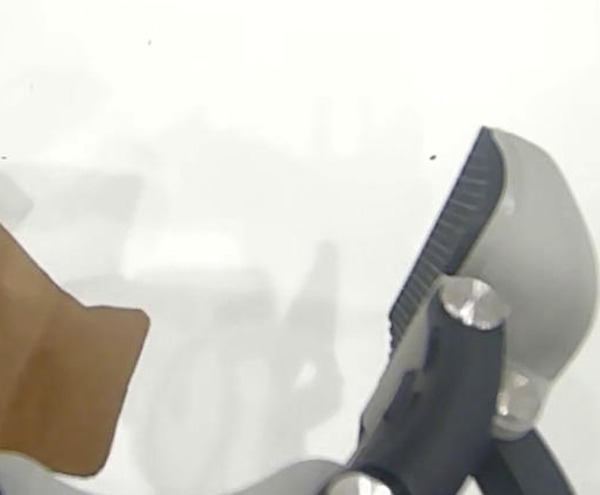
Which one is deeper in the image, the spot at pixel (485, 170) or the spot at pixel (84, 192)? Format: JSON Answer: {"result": "spot at pixel (84, 192)"}
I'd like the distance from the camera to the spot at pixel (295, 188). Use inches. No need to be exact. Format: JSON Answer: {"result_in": 12}
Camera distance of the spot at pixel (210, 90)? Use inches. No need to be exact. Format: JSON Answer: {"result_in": 12}
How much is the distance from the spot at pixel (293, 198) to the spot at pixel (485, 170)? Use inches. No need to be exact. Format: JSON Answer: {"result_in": 8}
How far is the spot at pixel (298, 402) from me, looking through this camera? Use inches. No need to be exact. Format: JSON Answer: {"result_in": 11}
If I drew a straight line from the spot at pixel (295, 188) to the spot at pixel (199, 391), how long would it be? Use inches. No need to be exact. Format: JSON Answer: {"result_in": 4}
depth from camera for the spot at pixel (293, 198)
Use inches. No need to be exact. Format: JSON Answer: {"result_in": 12}
